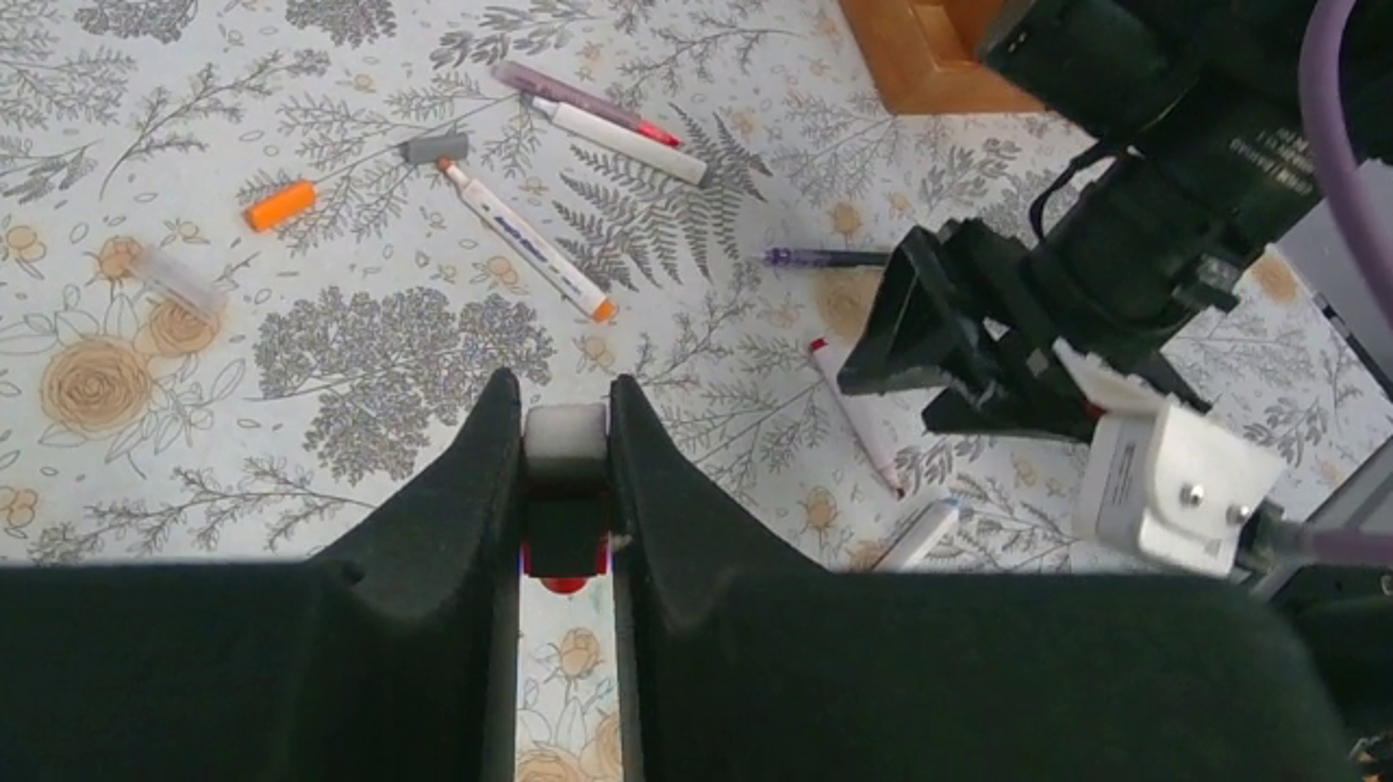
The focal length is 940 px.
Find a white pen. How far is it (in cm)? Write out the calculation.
Position in the image: (553, 266)
Edges: (439, 162), (609, 317)
Span in the image = sqrt((609 - 439)^2 + (317 - 162)^2) = 230 px
Physical span ≈ 11.2 cm
Depth = focal length * physical span / span in the image = 940 * 11.2 / 230 = 45.8 cm
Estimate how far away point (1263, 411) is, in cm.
58.5
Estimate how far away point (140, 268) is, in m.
0.391
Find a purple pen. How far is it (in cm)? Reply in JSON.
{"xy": [522, 77], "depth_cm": 49.2}
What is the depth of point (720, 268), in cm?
49.1
